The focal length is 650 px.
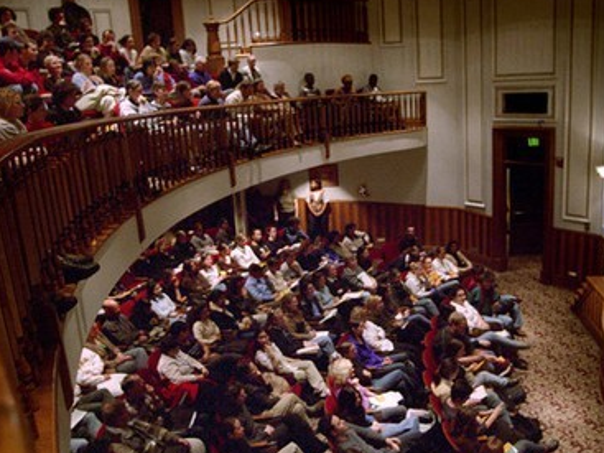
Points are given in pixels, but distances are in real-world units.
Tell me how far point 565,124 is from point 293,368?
668 cm

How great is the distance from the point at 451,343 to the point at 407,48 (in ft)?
25.9

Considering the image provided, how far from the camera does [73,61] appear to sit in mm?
8797

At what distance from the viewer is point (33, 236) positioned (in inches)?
117

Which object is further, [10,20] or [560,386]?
[10,20]

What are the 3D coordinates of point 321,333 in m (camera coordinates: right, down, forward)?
(0.24, 1.29, 7.71)

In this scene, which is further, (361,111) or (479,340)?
(361,111)

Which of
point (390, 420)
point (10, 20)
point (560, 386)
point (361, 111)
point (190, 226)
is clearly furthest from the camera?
point (190, 226)

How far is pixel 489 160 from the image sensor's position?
39.3ft

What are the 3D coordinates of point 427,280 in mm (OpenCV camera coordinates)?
(1889, 817, 9573)

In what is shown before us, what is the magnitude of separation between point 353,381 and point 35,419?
14.8 ft

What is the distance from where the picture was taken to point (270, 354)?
21.8 ft

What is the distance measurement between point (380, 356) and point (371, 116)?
5.81 metres

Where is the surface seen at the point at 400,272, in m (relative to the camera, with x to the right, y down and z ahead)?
(1.53, 0.71, 9.88)

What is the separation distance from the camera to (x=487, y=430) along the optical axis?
5.41m

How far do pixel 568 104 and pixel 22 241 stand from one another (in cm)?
977

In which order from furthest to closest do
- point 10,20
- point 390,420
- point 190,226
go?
point 190,226 → point 10,20 → point 390,420

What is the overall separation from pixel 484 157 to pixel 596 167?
2.42 metres

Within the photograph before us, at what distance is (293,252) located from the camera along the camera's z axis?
10522 millimetres

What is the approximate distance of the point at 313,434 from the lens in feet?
17.6

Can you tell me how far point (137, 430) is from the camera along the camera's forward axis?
4.97 metres

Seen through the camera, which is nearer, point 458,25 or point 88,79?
point 88,79

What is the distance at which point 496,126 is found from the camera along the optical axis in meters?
11.7
